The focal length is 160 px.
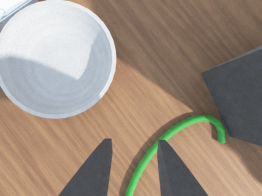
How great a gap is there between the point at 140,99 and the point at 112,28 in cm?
6.9

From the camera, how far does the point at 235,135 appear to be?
0.138m

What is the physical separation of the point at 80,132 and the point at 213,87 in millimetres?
120

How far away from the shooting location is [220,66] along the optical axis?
0.118 metres

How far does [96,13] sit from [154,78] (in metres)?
0.078

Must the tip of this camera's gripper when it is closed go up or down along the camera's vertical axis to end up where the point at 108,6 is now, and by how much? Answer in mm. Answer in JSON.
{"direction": "up", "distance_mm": 109}

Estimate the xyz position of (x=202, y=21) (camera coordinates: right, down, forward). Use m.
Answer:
(0.066, -0.070, 0.150)

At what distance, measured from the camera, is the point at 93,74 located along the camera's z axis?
0.140 metres

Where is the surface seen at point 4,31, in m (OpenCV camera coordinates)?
(-0.094, -0.049, 0.122)

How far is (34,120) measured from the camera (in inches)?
5.57

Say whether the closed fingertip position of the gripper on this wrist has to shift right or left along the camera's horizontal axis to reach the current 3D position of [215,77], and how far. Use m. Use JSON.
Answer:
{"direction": "right", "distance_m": 0.065}

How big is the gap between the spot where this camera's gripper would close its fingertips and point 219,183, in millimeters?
105

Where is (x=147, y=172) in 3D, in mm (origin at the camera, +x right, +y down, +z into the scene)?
(14, 65, 144)

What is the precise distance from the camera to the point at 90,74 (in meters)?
0.140

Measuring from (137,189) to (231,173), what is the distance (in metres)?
0.084

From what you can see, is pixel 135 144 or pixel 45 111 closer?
pixel 45 111

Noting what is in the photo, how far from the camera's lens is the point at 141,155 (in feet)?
0.473

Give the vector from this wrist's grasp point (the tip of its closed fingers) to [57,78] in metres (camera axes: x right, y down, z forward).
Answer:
(-0.064, -0.044, 0.047)

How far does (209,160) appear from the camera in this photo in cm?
14.6

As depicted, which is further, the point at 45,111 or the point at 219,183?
the point at 219,183

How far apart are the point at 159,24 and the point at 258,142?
12.2cm

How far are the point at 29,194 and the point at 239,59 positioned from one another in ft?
0.621

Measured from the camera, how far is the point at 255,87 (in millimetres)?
97

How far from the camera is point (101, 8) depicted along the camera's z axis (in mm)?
147
